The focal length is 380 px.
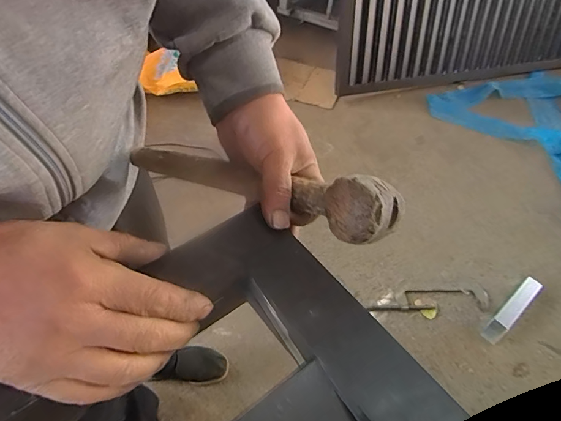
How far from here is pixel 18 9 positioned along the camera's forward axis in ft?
0.642

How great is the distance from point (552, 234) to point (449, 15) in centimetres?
132.9

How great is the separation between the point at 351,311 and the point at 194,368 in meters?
0.938

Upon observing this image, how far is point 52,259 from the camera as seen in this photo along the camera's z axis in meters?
0.216

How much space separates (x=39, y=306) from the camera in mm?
207

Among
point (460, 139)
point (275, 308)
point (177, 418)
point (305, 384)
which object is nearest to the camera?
point (305, 384)

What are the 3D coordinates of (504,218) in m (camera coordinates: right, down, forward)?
(0.948, 0.032, 1.620)

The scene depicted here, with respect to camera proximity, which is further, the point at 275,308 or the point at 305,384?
the point at 275,308

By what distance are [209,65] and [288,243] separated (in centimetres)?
16.7

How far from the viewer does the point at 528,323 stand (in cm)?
132.6

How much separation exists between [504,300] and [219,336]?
99.3 cm

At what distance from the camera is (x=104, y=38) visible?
23.4cm

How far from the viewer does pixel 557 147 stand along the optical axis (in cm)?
199.5

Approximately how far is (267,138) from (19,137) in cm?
17.2

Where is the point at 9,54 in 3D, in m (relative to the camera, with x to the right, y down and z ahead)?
(-0.141, -0.081, 0.200)

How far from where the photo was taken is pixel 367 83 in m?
2.108

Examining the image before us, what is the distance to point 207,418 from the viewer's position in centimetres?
106.5

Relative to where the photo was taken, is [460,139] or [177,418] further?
[460,139]

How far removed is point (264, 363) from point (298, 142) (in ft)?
3.228

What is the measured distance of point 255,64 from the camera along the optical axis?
32.4 centimetres

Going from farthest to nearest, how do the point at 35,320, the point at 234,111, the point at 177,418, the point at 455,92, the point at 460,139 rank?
1. the point at 455,92
2. the point at 460,139
3. the point at 177,418
4. the point at 234,111
5. the point at 35,320

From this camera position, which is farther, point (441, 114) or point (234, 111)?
point (441, 114)

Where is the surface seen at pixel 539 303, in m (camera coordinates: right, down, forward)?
(0.939, 0.338, 1.389)
